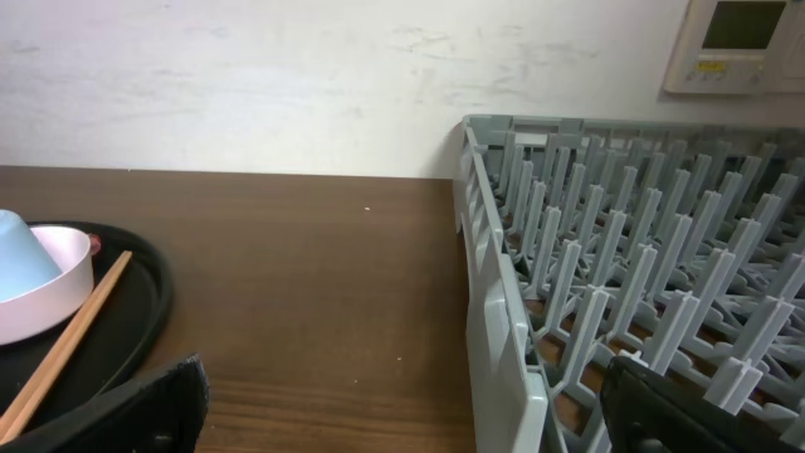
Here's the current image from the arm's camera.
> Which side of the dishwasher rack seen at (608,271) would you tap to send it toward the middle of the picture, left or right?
Right.
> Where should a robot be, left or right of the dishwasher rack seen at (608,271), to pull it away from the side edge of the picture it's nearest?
Left.
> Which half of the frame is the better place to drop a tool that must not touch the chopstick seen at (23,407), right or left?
Right.
